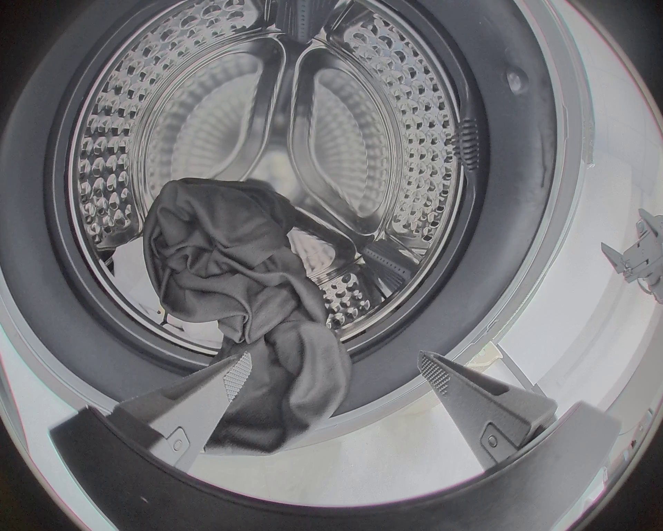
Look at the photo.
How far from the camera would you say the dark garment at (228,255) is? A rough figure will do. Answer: 15 centimetres
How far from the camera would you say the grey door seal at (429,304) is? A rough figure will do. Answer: 15 centimetres
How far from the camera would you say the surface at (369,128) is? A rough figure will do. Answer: 29 centimetres
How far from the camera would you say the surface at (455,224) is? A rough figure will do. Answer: 14 centimetres
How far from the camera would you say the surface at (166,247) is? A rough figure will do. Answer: 14 centimetres
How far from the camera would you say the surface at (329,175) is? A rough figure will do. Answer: 30 centimetres
